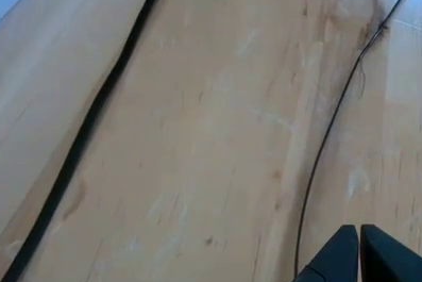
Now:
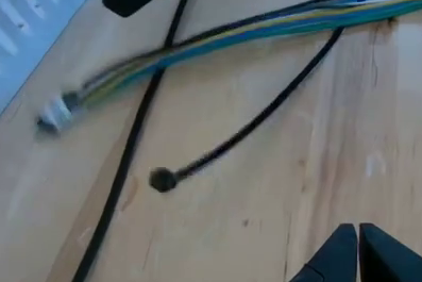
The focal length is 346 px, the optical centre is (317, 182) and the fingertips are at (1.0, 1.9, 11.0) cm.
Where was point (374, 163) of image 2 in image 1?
[357, 180]
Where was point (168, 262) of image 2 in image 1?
out of view
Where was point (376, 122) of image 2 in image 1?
[361, 135]
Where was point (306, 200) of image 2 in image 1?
[280, 218]
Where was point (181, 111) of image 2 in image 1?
[142, 111]
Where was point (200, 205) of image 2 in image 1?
[158, 219]
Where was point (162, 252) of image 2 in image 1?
[106, 272]
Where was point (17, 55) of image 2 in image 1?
out of view
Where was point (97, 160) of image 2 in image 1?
[40, 156]
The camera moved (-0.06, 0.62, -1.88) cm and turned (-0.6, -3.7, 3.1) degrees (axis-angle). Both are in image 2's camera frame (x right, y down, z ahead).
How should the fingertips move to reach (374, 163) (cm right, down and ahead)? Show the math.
Same point in image 1: (357, 180)
Lens distortion: small
Corrected for the turn = (357, 180) rotated by (0.6, 3.7, -3.1) degrees = (380, 174)
Disparity in y = 174 - 163 = 11 px
Pixels from centre = 174 - 182 = -8 px
Depth = (focal length * move down - pixels from centre * move ahead) / disparity = (346 * 0.62 - (-8) * (-1.88)) / 11 = (214.52 - 15.04) / 11 = 199.48 / 11 = 18.1 cm
Right of the camera = (x - centre x) * depth / focal length = (374 - 317) * 18.1 / 346 = 3.0 cm
Down from the camera = (y - centre y) * depth / focal length = (163 - 182) * 18.1 / 346 = -1.0 cm
Offset = (right, down, depth) - fingertips = (3.0, -1.0, 18.1) - (1.0, 1.9, 11.0) = (2.0, -2.9, 7.1) cm
Is that point where the fingertips would close? no
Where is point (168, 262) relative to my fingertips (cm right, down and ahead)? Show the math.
Same point in image 1: out of view, so can't triangulate
Depth ~ 16.0 cm
Right of the camera = (x - centre x) * depth / focal length = (168 - 317) * 16.0 / 346 = -6.9 cm
Down from the camera = (y - centre y) * depth / focal length = (262 - 182) * 16.0 / 346 = 3.7 cm
Offset = (right, down, depth) - fingertips = (-6.9, 3.7, 16.0) - (1.0, 1.9, 11.0) = (-7.9, 1.8, 5.0) cm
Is that point where the fingertips would close? no
